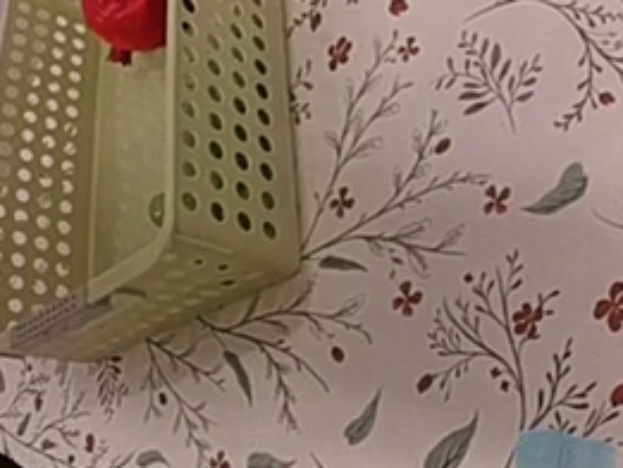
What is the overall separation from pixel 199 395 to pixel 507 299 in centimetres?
18.2

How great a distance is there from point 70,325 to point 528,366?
0.710 feet

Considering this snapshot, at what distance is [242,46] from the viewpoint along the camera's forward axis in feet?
1.293

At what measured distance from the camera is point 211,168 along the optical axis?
1.143ft

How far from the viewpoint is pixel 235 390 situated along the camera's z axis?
1.273ft

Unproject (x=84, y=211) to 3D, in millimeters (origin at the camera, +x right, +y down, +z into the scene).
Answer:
(-152, -15, 532)

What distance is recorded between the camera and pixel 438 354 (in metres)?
0.309

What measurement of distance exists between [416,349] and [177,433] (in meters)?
0.158

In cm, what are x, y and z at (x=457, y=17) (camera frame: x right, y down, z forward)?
(6.3, -9.5, 34.5)

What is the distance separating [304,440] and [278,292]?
0.241 feet

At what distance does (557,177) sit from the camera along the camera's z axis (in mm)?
289

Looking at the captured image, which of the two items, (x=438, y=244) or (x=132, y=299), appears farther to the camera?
(x=132, y=299)

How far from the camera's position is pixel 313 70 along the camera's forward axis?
405 mm

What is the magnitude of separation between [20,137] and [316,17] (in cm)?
22.4

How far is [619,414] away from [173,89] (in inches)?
8.59

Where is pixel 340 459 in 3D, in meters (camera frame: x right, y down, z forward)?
(0.012, 0.094, 0.331)

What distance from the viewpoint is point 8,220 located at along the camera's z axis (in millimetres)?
488

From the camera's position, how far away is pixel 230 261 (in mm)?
353

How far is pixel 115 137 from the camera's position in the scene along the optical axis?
0.538 m
